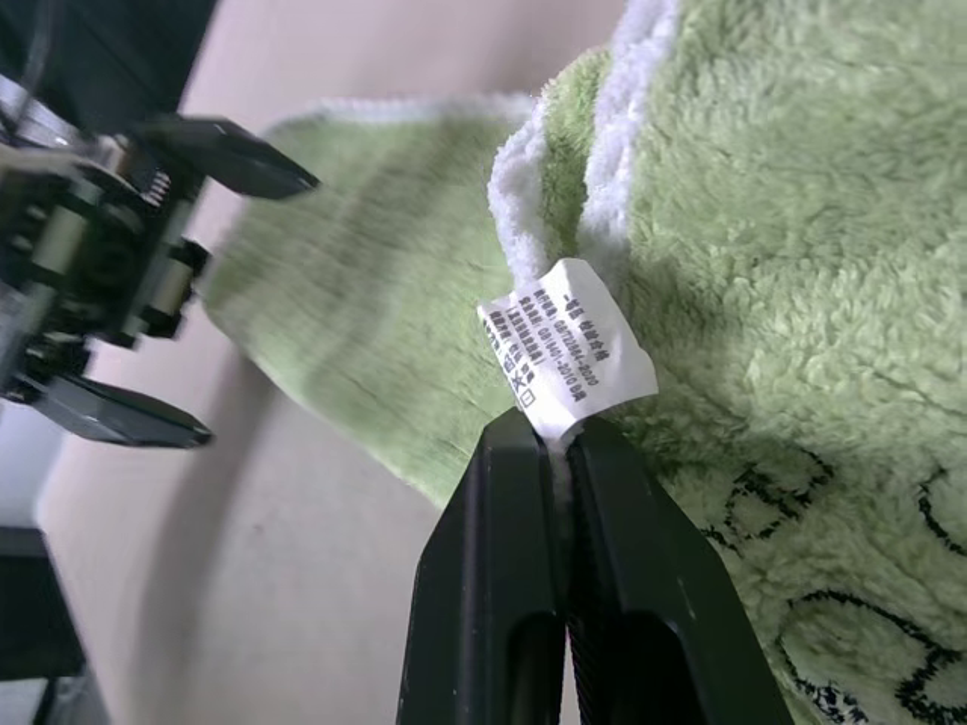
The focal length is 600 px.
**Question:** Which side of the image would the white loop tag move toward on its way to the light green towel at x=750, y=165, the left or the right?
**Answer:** right

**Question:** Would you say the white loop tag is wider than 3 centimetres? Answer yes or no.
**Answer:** no

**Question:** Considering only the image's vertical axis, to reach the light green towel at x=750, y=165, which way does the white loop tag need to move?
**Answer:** up

